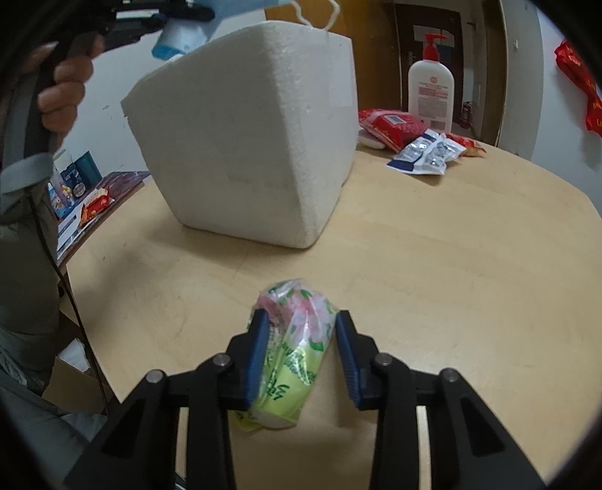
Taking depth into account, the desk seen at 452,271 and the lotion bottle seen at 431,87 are 0.315 m apart.
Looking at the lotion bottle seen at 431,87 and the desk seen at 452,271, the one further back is the lotion bottle.
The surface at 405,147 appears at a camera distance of 0.266 m.
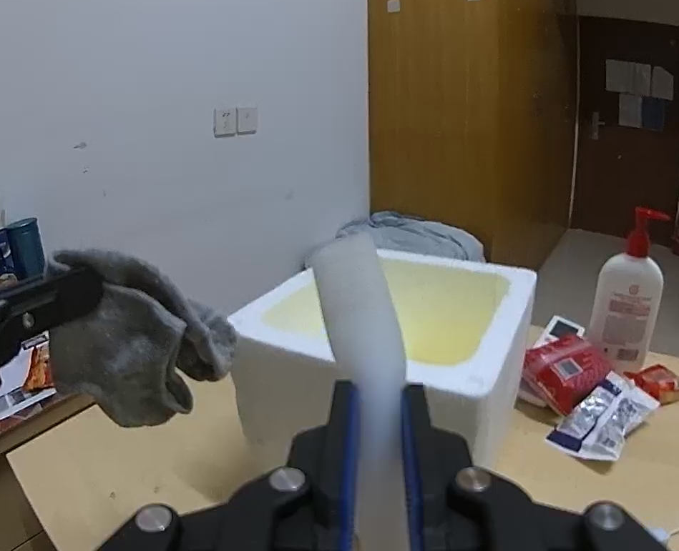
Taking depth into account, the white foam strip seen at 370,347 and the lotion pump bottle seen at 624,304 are 0.418 m apart.
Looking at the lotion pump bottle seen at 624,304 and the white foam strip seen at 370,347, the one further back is the lotion pump bottle.
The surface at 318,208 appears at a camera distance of 1.721 m.
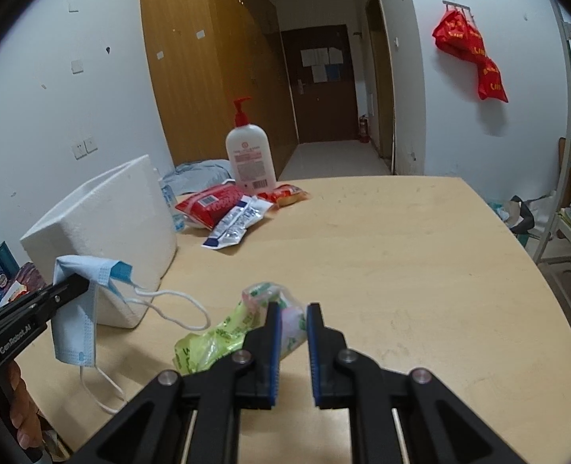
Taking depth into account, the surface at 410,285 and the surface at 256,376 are 0.218 m apart.
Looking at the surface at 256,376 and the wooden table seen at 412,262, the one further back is the wooden table seen at 412,262.
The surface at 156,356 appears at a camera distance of 0.206 m.
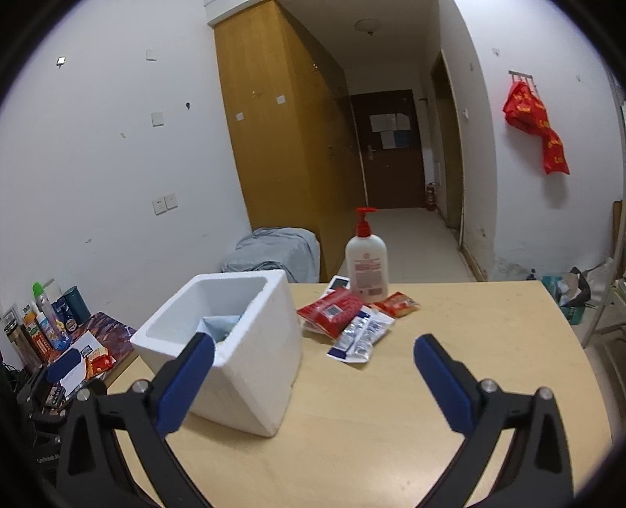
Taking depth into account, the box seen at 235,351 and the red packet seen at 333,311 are 0.236 m apart.
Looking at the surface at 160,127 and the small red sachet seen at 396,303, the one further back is the surface at 160,127.
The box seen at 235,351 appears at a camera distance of 0.206 m.
